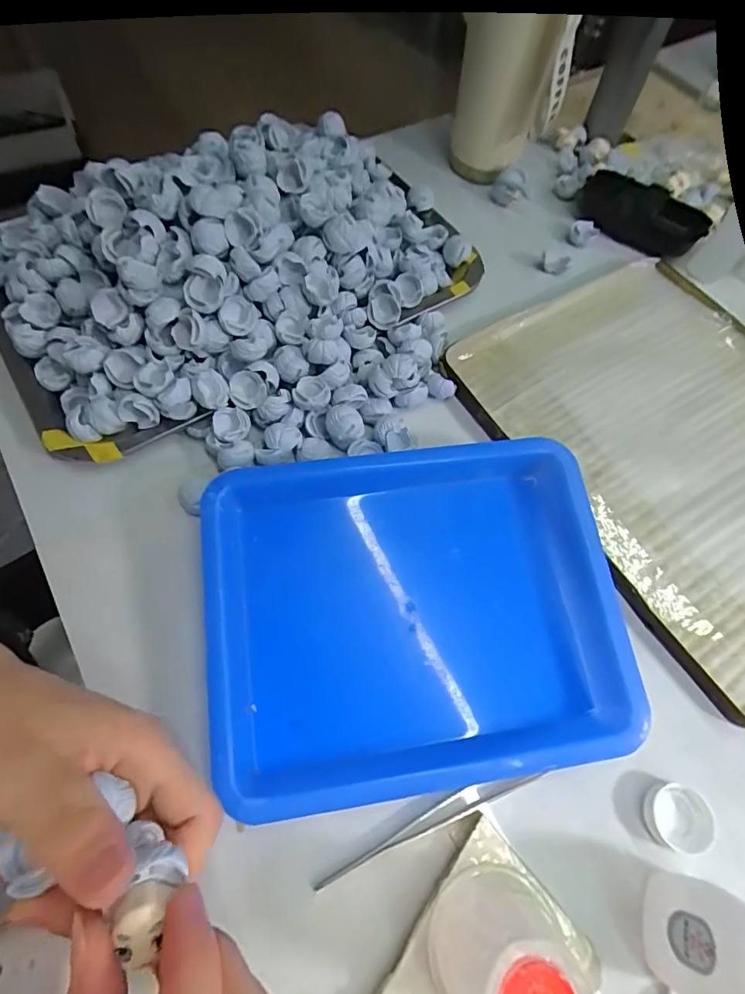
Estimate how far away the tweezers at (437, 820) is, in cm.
24.3
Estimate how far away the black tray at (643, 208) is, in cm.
44.3
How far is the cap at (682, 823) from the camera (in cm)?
24.7
